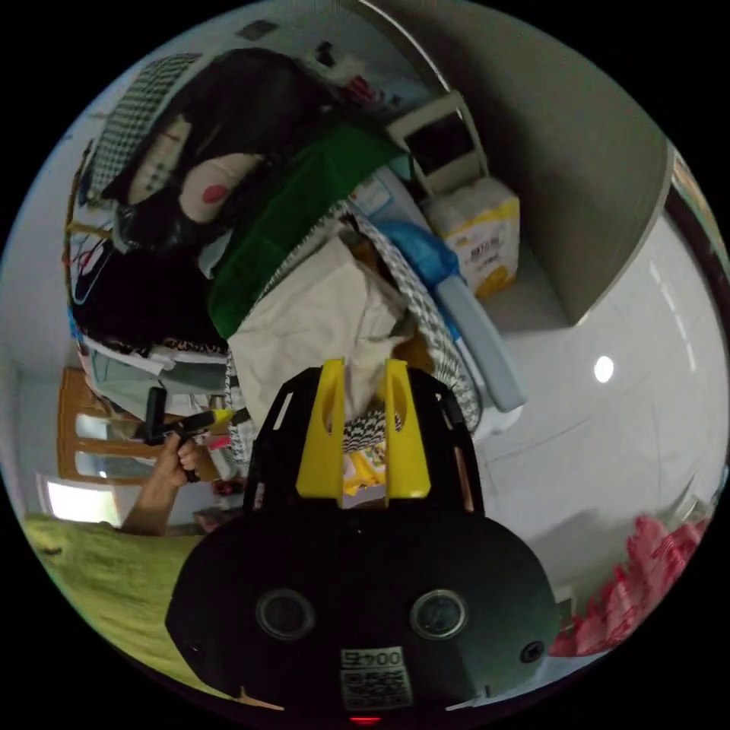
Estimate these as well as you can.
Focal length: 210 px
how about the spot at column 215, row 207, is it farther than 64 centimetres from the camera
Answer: no
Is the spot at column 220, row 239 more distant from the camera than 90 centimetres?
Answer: no
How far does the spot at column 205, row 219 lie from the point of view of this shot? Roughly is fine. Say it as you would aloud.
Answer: thirty-three centimetres
